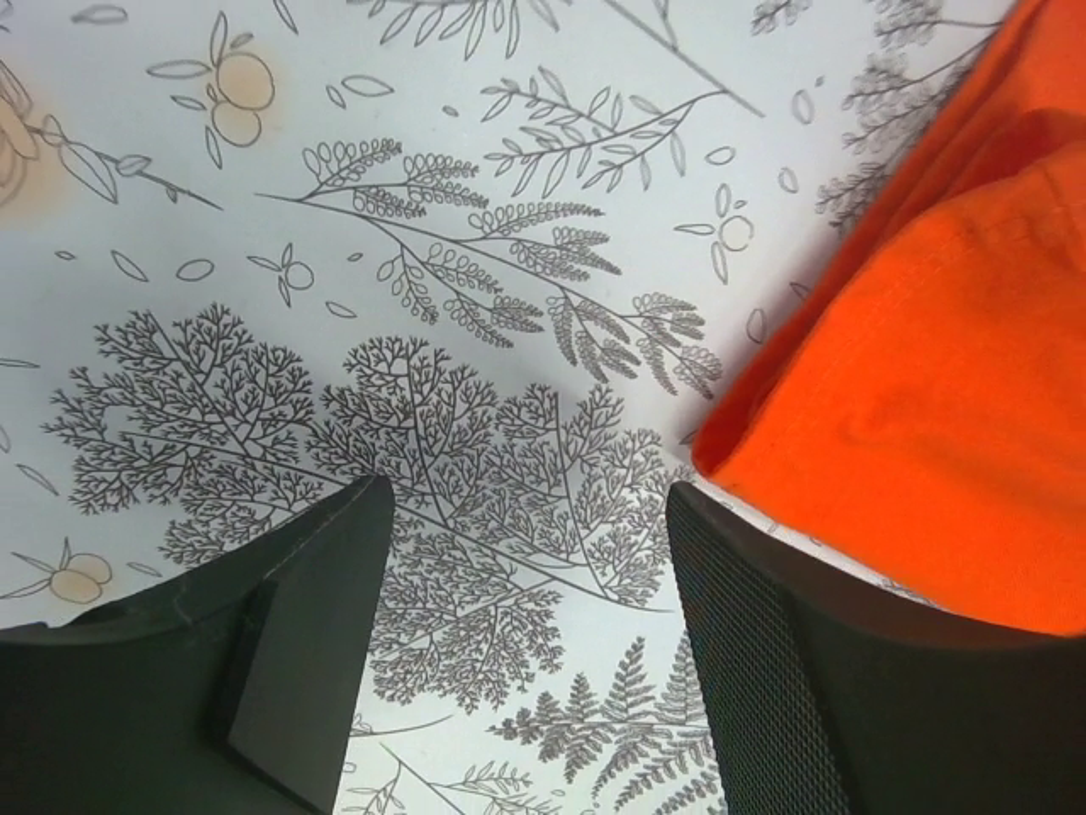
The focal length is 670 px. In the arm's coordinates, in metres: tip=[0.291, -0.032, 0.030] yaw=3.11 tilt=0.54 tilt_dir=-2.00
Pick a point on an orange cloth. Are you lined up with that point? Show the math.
Orange cloth: pixel (906, 425)
Spot straight below the gripper: (509, 461)
Error right in the picture: about 0.112 m
Error up in the picture: about 0.001 m
Picture right, in the arm's axes = (cos(yaw), sin(yaw)) = (cos(3.11), sin(3.11)) = (-1.000, 0.032)
Picture up, in the arm's axes = (-sin(yaw), cos(yaw)) = (-0.032, -1.000)
Move = error right * picture right + error up * picture up = 0.112 * (-1.000, 0.032) + 0.001 * (-0.032, -1.000) = (-0.112, 0.003) m
New position = tip + move = (0.291, -0.032) + (-0.112, 0.003) = (0.179, -0.029) m
Distance to move = sqrt((-0.112)^2 + 0.003^2) = 0.112 m
Lined up (within 0.02 m)? 0.112 >= 0.02, so no
